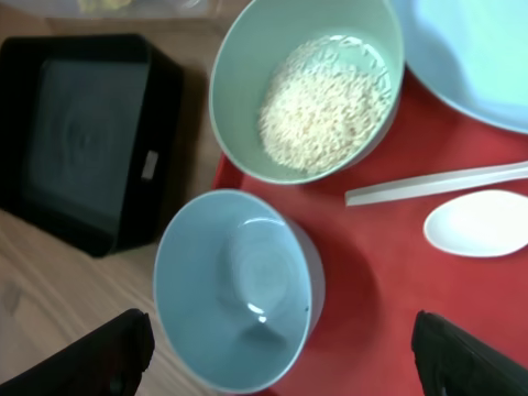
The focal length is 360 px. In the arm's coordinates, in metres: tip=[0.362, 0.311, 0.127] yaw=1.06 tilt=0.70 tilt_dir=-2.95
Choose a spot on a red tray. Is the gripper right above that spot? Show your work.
Red tray: at (396, 297)
Where the gripper would land: (390, 273)
Gap right in the picture ≈ 0.003 m
Gap up in the picture ≈ -0.014 m
Picture right, in the arm's axes = (cos(yaw), sin(yaw)) = (cos(1.06), sin(1.06)) = (0.489, 0.872)
Picture up, in the arm's axes = (-sin(yaw), cos(yaw)) = (-0.872, 0.489)
Move = gap right * picture right + gap up * picture up = 0.003 * (0.489, 0.872) + (-0.014) * (-0.872, 0.489) = (0.014, -0.004) m
Target = tip + move = (0.362, 0.311) + (0.014, -0.004) = (0.376, 0.307) m
Distance to move = sqrt(0.014^2 + (-0.004)^2) = 0.015 m
Lined up (within 0.02 m)? 0.015 < 0.02, so yes
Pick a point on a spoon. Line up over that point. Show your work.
Spoon: at (516, 220)
Where the gripper would land: (390, 273)
Gap right in the picture ≈ 0.064 m
Gap up in the picture ≈ 0.031 m
Picture right, in the arm's axes = (cos(yaw), sin(yaw)) = (cos(1.06), sin(1.06)) = (0.489, 0.872)
Picture up, in the arm's axes = (-sin(yaw), cos(yaw)) = (-0.872, 0.489)
Move = gap right * picture right + gap up * picture up = 0.064 * (0.489, 0.872) + 0.031 * (-0.872, 0.489) = (0.004, 0.071) m
Target = tip + move = (0.362, 0.311) + (0.004, 0.071) = (0.366, 0.382) m
Distance to move = sqrt(0.004^2 + 0.071^2) = 0.071 m
Lined up before the move (within 0.02 m)? 0.071 >= 0.02, so no
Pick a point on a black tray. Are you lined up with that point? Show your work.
Black tray: at (78, 131)
Where the gripper would land: (390, 273)
Gap right in the picture ≈ -0.326 m
Gap up in the picture ≈ 0.128 m
Picture right, in the arm's axes = (cos(yaw), sin(yaw)) = (cos(1.06), sin(1.06)) = (0.489, 0.872)
Picture up, in the arm's axes = (-sin(yaw), cos(yaw)) = (-0.872, 0.489)
Move = gap right * picture right + gap up * picture up = -0.326 * (0.489, 0.872) + 0.128 * (-0.872, 0.489) = (-0.271, -0.222) m
Target = tip + move = (0.362, 0.311) + (-0.271, -0.222) = (0.091, 0.089) m
Distance to move = sqrt((-0.271)^2 + (-0.222)^2) = 0.350 m
Lined up (within 0.02 m)? 0.350 >= 0.02, so no
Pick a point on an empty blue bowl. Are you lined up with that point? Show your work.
Empty blue bowl: at (233, 288)
Where the gripper would land: (390, 273)
Gap right in the picture ≈ -0.113 m
Gap up in the picture ≈ -0.019 m
Picture right, in the arm's axes = (cos(yaw), sin(yaw)) = (cos(1.06), sin(1.06)) = (0.489, 0.872)
Picture up, in the arm's axes = (-sin(yaw), cos(yaw)) = (-0.872, 0.489)
Move = gap right * picture right + gap up * picture up = -0.113 * (0.489, 0.872) + (-0.019) * (-0.872, 0.489) = (-0.039, -0.108) m
Target = tip + move = (0.362, 0.311) + (-0.039, -0.108) = (0.323, 0.203) m
Distance to move = sqrt((-0.039)^2 + (-0.108)^2) = 0.115 m
Lined up (within 0.02 m)? 0.115 >= 0.02, so no
